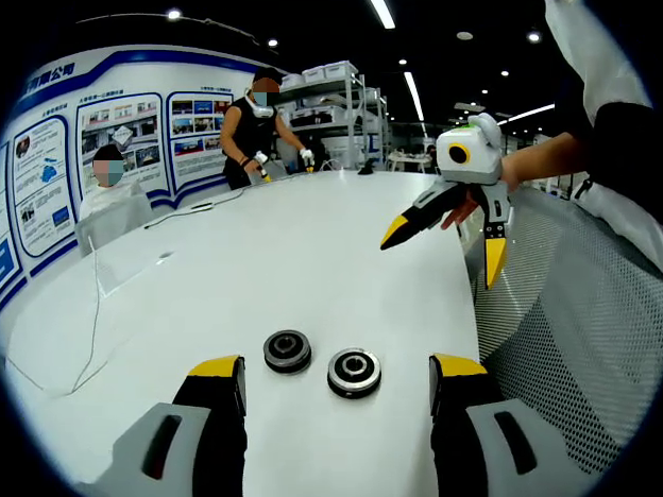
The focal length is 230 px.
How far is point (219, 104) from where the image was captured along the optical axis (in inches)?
75.85

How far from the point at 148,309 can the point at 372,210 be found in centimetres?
57.0

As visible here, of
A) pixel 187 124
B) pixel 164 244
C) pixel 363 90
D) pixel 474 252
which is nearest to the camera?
pixel 474 252

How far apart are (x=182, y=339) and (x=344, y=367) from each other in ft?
0.63

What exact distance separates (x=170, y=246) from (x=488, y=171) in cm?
65.1

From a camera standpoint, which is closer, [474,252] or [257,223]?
[474,252]

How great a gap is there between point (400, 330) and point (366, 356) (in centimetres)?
6.3

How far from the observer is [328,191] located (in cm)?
90.7

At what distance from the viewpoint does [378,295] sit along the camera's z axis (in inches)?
10.69

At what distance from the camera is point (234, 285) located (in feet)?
1.02

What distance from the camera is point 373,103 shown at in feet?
8.90

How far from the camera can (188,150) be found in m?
1.79

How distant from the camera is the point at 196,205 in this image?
903 mm

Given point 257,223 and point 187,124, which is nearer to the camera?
point 257,223

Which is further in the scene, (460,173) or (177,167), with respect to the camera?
(177,167)

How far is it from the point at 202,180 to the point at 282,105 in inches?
56.32

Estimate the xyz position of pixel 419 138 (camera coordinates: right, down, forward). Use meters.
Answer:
(2.205, -2.801, 4.912)

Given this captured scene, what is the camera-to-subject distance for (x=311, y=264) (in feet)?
1.16

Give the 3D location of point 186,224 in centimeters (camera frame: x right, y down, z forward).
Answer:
(-49.8, -8.4, 65.5)

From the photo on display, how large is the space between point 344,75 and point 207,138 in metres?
1.58

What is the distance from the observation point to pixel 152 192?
1.55m

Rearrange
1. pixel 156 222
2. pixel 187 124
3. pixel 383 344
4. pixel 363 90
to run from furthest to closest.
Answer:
pixel 363 90, pixel 187 124, pixel 156 222, pixel 383 344

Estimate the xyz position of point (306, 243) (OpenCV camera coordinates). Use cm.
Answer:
(-4.8, -0.9, 43.1)
